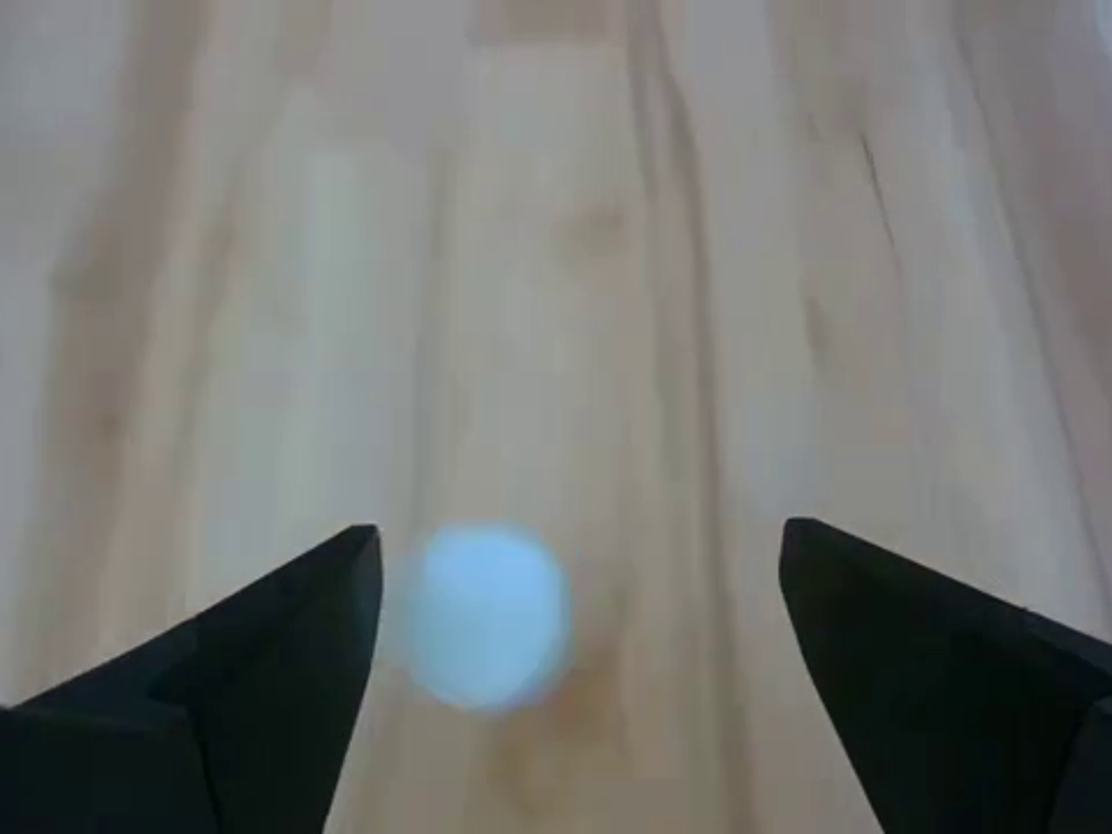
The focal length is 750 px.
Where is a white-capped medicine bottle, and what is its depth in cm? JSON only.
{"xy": [483, 615], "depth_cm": 11.0}
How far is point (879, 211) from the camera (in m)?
0.193
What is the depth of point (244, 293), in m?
0.208
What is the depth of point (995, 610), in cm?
7.5
